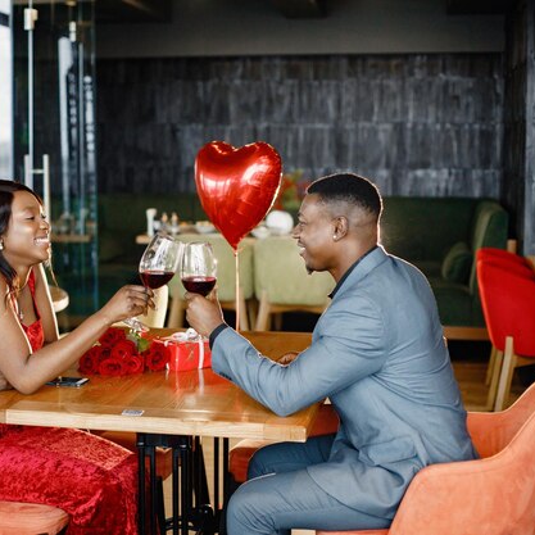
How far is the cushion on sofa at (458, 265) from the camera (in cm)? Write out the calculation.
Opposite edges: (461, 241), (461, 284)
Actual size ≈ 32.1 cm
Apparent size = 284 - 241 = 43 px
Focal length ≈ 1000 px
Depth = focal length * actual size / apparent size = 1000 * 32.1 / 43 = 746.5 cm
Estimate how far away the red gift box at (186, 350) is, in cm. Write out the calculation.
Opposite edges: (154, 341), (208, 341)
Actual size ≈ 14.6 cm
Apparent size = 208 - 154 = 54 px
Depth = focal length * actual size / apparent size = 1000 * 14.6 / 54 = 270.4 cm
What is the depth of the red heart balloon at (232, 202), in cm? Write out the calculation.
Opposite edges: (235, 147), (235, 250)
Actual size ≈ 30.7 cm
Apparent size = 250 - 147 = 103 px
Depth = focal length * actual size / apparent size = 1000 * 30.7 / 103 = 298.1 cm
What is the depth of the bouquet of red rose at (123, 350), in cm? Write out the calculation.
Opposite edges: (79, 361), (167, 361)
Actual size ≈ 23.7 cm
Apparent size = 167 - 79 = 88 px
Depth = focal length * actual size / apparent size = 1000 * 23.7 / 88 = 269.3 cm
